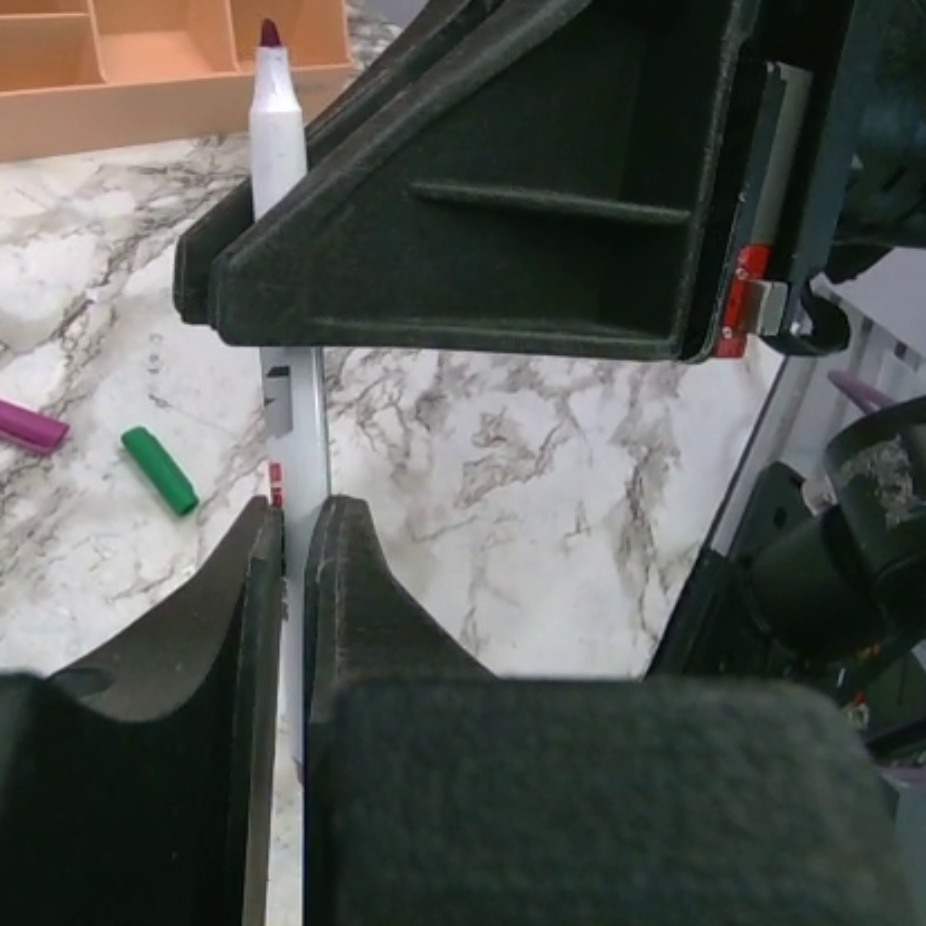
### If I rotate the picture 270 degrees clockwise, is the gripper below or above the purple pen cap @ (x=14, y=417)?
above

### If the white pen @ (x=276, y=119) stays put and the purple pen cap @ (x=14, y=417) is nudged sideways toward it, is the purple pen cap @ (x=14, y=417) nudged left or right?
right

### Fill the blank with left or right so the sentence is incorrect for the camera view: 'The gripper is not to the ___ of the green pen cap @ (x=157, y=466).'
right

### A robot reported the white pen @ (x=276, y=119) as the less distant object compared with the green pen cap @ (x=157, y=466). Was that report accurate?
yes

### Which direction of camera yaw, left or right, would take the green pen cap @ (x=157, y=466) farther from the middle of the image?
right

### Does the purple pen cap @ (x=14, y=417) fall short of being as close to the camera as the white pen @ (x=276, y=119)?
yes

